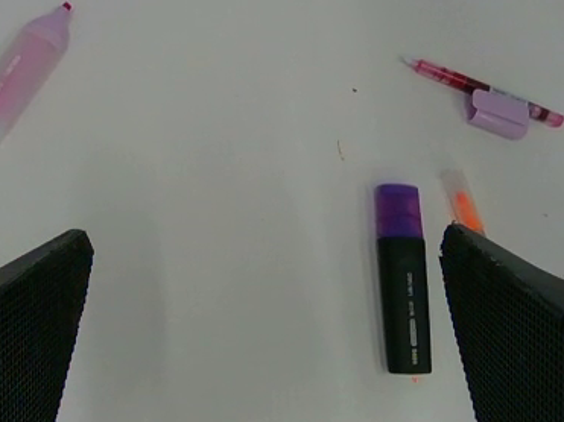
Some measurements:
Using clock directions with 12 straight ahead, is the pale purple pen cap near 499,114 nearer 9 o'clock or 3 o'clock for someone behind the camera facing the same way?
3 o'clock
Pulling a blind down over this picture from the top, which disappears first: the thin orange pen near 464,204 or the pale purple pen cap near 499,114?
The pale purple pen cap
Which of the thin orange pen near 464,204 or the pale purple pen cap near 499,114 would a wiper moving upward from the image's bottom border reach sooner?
The thin orange pen
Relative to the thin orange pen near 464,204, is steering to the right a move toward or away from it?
Toward
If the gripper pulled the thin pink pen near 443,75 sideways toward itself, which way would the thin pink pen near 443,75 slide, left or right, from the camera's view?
Left
